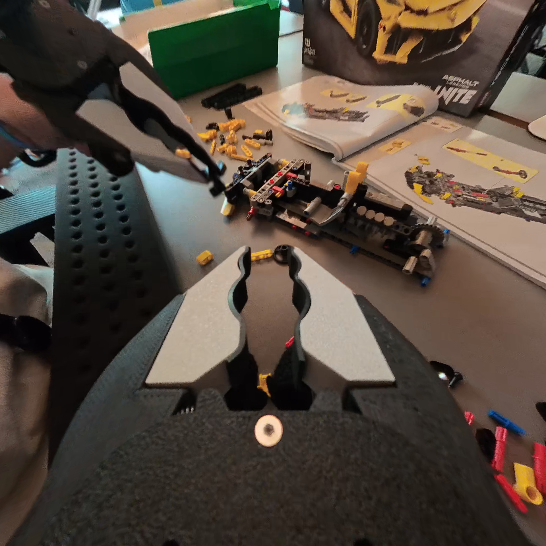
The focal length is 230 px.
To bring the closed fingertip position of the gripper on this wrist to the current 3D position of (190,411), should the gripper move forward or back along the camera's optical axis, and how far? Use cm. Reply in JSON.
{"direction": "back", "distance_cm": 8.9}

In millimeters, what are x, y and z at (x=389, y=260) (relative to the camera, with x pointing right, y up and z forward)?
(107, 11, 209)

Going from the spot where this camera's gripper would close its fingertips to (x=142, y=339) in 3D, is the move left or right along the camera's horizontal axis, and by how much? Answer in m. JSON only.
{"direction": "left", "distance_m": 0.042}

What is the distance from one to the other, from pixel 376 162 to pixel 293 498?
338mm

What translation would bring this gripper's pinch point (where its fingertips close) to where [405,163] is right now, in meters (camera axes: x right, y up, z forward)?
(0.167, 0.123, 0.136)

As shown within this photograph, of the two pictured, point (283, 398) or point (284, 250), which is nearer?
point (283, 398)

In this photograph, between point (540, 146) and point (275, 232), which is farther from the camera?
point (540, 146)

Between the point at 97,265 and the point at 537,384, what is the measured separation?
1.165ft

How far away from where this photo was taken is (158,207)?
0.287 metres

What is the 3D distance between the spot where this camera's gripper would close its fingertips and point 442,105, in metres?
0.416

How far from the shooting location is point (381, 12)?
0.359 meters

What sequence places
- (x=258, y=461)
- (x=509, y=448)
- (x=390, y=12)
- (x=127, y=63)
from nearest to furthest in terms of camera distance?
(x=258, y=461)
(x=509, y=448)
(x=127, y=63)
(x=390, y=12)

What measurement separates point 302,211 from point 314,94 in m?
0.328

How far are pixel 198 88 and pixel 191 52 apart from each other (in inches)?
2.29

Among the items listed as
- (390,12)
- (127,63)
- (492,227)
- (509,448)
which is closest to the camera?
(509,448)

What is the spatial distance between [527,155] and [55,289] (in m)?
0.535

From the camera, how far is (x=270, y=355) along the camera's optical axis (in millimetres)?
177

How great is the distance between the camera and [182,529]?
38 mm

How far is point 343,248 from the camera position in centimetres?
22.8

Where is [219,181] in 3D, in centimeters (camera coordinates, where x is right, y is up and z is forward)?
(-4.9, 8.3, 21.0)

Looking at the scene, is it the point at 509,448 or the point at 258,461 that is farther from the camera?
the point at 509,448

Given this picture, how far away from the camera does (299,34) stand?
67.4 cm

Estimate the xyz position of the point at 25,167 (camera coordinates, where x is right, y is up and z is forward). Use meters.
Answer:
(-1.905, 0.810, 1.760)

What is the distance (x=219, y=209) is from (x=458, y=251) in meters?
0.253

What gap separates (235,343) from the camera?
7.4 cm

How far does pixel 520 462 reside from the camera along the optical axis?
5.19 inches

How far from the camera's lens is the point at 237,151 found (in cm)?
34.8
